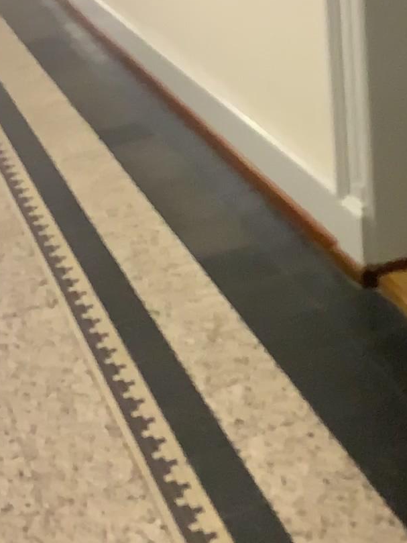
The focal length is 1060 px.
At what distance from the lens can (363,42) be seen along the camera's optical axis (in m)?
2.51

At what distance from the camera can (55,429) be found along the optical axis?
242cm

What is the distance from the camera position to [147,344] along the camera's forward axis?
267 cm

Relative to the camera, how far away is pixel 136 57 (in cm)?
487

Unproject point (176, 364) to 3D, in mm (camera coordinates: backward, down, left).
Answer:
(-2578, 219, 61)

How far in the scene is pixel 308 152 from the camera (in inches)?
121

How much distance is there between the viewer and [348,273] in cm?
283

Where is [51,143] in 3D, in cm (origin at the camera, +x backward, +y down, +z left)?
(-396, -48, 56)

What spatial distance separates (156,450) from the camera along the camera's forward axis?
91.1 inches

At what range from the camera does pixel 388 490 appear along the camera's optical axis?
6.94ft

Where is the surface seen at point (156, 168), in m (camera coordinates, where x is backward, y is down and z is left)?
(-3.63, -0.35, 0.16)

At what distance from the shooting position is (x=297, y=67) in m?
2.98
